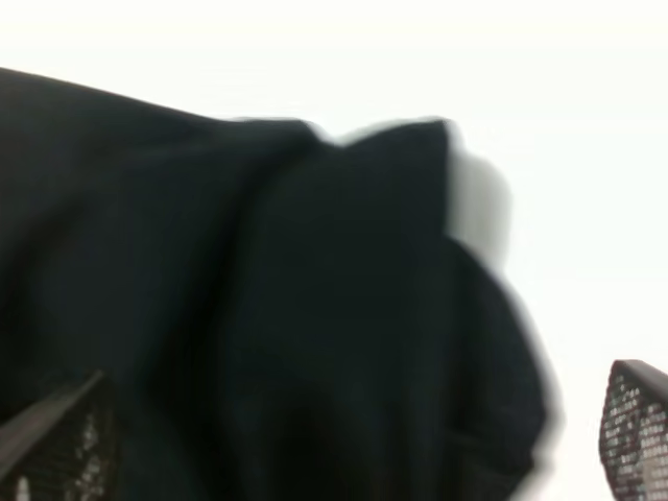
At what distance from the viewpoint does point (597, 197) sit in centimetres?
22.4

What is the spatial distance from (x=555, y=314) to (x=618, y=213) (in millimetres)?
42

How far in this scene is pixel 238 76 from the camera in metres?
0.221

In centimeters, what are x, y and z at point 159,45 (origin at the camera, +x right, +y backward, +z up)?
(-6.1, -22.1, 7.1)

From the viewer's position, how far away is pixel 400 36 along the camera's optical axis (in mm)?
224

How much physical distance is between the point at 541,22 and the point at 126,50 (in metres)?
0.145

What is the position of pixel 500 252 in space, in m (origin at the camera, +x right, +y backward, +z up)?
(0.057, -0.221, 0.000)

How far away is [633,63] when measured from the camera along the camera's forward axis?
22.7 centimetres

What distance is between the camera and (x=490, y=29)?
0.741 ft

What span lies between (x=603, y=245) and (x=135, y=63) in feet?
0.569

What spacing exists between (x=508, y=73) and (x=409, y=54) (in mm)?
36

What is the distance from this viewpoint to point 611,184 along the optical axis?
0.737ft

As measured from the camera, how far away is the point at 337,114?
0.724ft

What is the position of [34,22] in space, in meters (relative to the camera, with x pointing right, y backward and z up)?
(-0.103, -0.221, 0.079)

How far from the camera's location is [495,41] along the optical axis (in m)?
0.226

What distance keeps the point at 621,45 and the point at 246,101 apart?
0.133 meters

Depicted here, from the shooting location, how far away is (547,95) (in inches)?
8.89

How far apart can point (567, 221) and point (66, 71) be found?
0.180 meters
